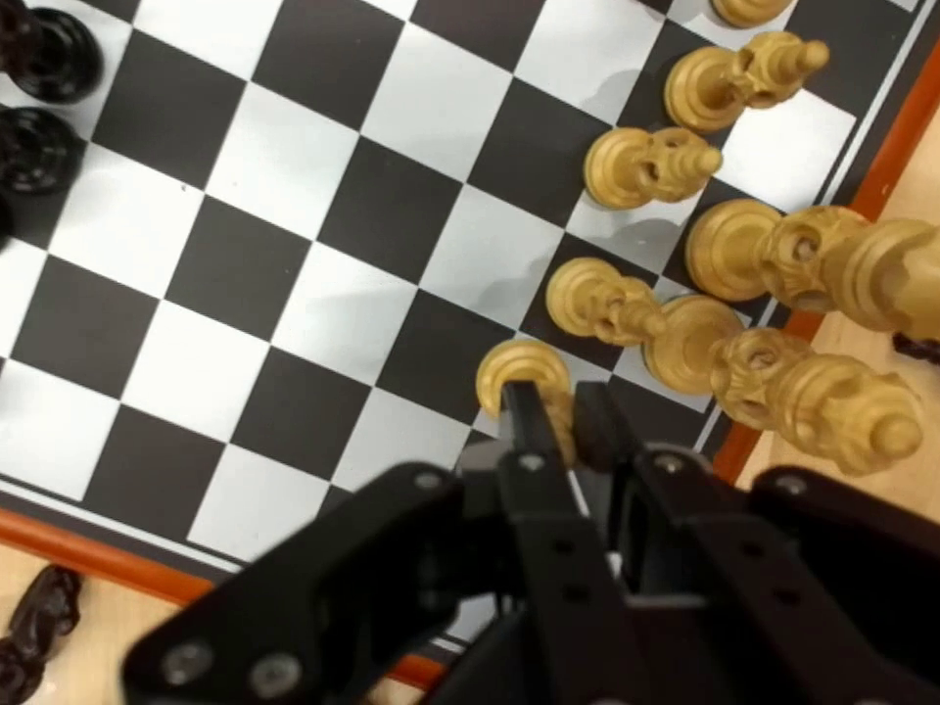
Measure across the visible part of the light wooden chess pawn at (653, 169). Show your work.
Real size ≈ 2.0 cm
Opposite edges: (653, 133), (653, 200)
Size in the image = 200 − 133 = 67 px
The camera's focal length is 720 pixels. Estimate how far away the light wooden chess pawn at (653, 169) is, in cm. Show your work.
Distance from the camera = focal length × real size ÷ size in the image = 720 × 2.0 ÷ 67 = 21.5 cm
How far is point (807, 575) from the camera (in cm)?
9.1
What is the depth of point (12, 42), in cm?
18.4
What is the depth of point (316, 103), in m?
0.240
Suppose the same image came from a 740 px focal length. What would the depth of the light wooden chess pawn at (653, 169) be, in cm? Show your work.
Distance from the camera = focal length × real size ÷ size in the image = 740 × 2.0 ÷ 67 = 22.1 cm
